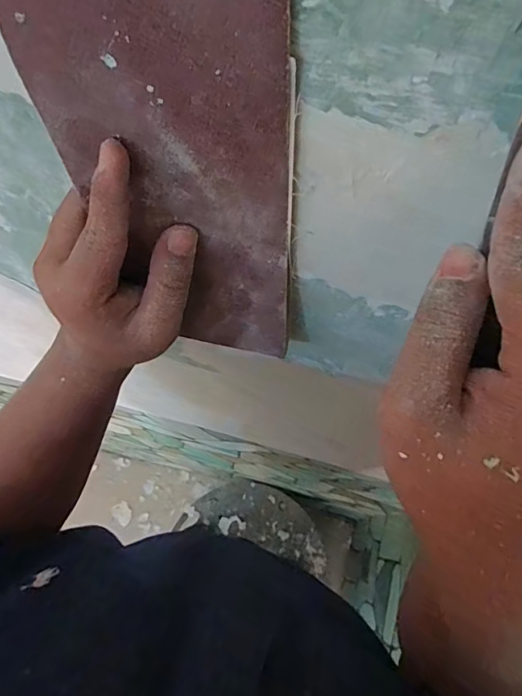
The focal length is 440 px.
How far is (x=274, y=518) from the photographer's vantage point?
57.50 inches

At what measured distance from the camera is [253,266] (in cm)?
25.1

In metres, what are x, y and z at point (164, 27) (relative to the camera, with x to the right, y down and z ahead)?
(-0.031, -0.104, 0.132)

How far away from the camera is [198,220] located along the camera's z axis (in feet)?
0.734

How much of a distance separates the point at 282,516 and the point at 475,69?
1458 millimetres

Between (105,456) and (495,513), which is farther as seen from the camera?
(105,456)

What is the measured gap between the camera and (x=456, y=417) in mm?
151

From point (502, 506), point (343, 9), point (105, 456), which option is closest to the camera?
point (343, 9)

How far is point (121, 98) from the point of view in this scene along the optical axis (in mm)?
158

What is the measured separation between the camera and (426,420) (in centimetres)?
15.3

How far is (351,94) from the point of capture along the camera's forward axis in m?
0.149

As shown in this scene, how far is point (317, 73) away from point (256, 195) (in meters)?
0.065

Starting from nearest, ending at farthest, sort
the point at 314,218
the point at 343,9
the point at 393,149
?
the point at 343,9 < the point at 393,149 < the point at 314,218

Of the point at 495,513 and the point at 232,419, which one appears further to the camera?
the point at 232,419

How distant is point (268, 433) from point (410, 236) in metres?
0.853

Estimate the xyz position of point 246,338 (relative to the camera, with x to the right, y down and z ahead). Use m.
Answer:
(-0.010, -0.009, 0.314)

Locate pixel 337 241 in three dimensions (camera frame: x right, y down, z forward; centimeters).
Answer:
(4.0, -5.7, 22.9)

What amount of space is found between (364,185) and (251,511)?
4.584 feet

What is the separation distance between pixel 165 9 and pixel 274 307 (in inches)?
7.03

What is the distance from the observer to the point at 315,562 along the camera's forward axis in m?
1.436

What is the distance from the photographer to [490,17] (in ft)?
0.379

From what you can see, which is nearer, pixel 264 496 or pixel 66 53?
pixel 66 53

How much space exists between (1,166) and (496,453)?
0.901ft
